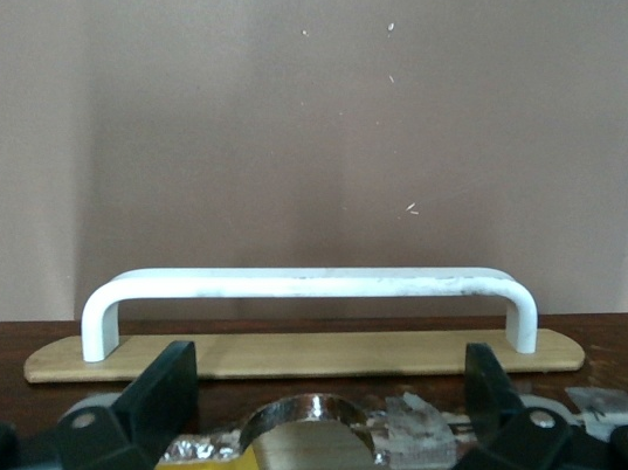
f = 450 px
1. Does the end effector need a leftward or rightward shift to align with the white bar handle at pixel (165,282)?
Hmm, left.
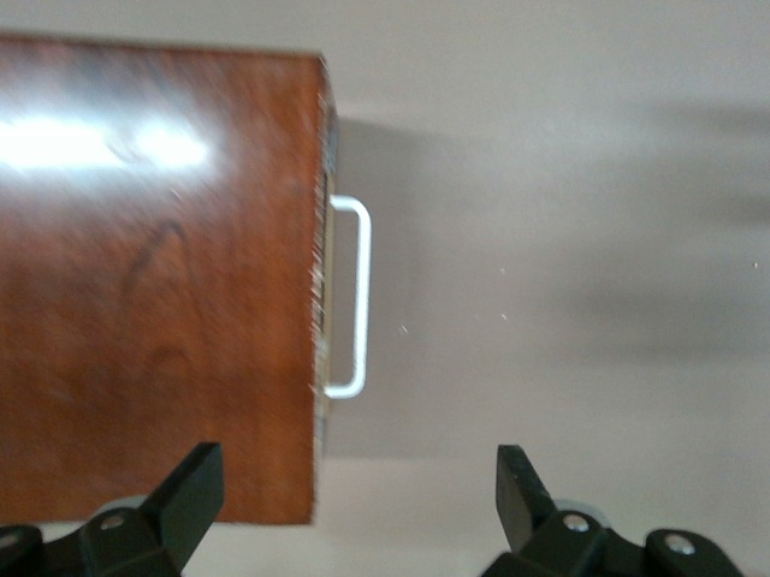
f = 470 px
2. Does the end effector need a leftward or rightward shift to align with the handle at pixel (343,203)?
Hmm, left.
